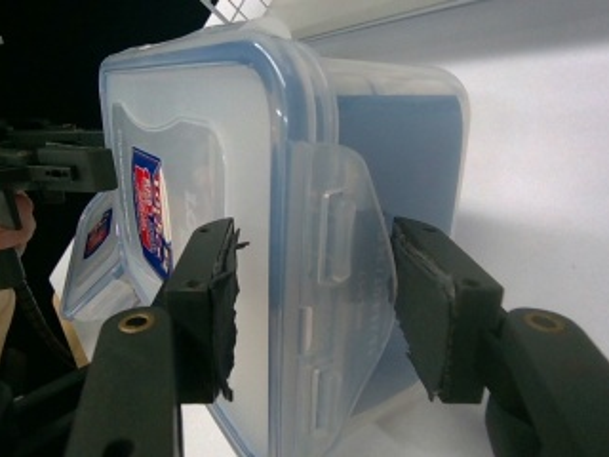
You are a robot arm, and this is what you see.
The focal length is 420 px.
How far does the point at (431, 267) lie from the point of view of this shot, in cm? 8cm
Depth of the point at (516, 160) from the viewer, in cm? 17cm
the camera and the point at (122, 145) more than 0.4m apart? No
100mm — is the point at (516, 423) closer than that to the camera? Yes
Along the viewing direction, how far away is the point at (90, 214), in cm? 33cm
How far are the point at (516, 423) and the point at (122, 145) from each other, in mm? 231mm
